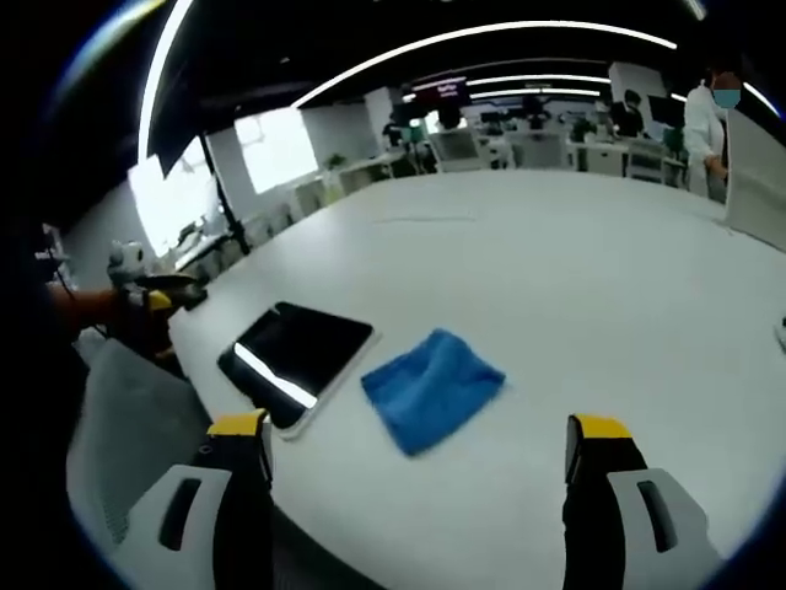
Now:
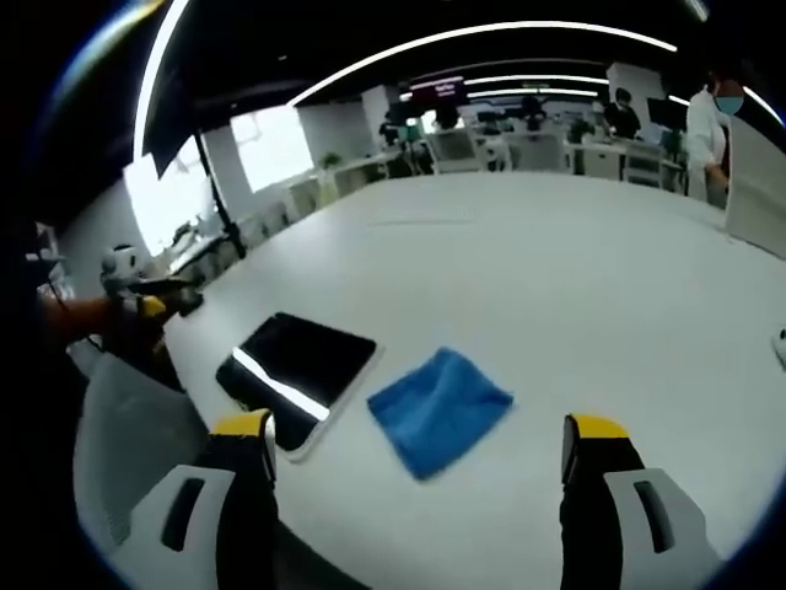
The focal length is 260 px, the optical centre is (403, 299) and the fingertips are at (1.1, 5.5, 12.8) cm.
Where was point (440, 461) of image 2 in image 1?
[431, 438]
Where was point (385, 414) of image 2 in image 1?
[377, 392]
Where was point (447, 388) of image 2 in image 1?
[440, 368]
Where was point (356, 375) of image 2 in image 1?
[352, 358]
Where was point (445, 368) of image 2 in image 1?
[438, 348]
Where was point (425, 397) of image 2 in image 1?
[417, 377]
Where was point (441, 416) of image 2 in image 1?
[433, 394]
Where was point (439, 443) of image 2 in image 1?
[430, 420]
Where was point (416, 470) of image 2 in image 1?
[407, 446]
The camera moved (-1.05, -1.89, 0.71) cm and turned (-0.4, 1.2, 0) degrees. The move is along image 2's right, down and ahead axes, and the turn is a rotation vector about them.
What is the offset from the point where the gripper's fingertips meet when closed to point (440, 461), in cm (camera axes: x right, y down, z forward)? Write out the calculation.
Same point in image 1: (431, 438)
Lens distortion: too large to triangulate
Depth by eye ≈ 16.5 cm
Right of the camera ≈ 2.7 cm
Down from the camera ≈ 12.1 cm
From the fingertips = (right, down, depth) − fingertips = (2.7, 12.1, 16.5) − (1.1, 5.5, 12.8) = (1.6, 6.6, 3.7) cm
Between the fingers? no
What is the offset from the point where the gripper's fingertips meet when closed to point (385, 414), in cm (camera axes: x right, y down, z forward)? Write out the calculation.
Same point in image 1: (377, 392)
Lens distortion: too large to triangulate
Depth by eye ≈ 20.8 cm
Right of the camera ≈ -1.6 cm
Down from the camera ≈ 9.9 cm
From the fingertips = (right, down, depth) − fingertips = (-1.6, 9.9, 20.8) − (1.1, 5.5, 12.8) = (-2.7, 4.4, 8.0) cm
Between the fingers? no
